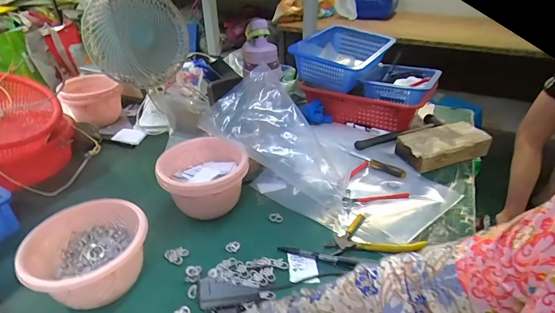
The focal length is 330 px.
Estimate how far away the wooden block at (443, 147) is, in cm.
73.7
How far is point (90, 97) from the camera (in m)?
0.84
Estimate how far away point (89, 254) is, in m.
0.41
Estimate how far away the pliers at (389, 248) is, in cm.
53.1
